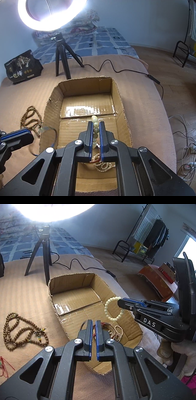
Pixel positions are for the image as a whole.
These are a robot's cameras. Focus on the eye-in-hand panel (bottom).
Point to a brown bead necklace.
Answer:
[21,330]

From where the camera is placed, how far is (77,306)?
0.887ft

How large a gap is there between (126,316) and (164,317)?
169 mm

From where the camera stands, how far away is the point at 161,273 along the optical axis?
134.6cm

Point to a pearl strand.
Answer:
(116,332)

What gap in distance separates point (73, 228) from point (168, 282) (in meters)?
1.892

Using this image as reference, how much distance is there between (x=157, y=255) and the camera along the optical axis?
7.072ft

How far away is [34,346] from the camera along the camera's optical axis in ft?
0.529

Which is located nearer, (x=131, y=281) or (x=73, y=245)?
(x=73, y=245)

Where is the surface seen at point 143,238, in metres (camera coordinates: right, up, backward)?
(1.026, 1.356, -1.496)

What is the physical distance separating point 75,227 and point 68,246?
1010 mm

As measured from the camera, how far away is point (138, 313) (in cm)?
12.9

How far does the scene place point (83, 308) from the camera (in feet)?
0.906

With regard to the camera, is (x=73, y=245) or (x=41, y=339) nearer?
(x=41, y=339)

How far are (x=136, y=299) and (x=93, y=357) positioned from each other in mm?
973

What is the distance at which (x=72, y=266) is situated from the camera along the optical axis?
1.310ft

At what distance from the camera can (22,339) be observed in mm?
155

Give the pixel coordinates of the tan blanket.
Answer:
(17, 302)

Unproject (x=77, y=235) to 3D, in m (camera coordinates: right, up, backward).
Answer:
(-0.345, 1.171, -1.297)

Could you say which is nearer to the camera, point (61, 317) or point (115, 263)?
point (61, 317)
